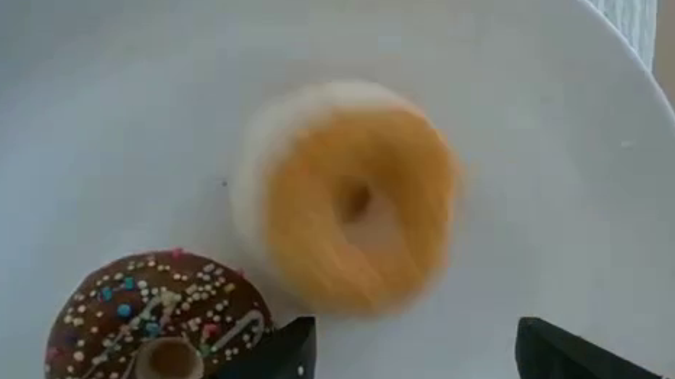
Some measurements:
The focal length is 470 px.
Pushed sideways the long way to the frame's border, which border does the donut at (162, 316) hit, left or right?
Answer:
right
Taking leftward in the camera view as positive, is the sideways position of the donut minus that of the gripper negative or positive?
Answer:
positive
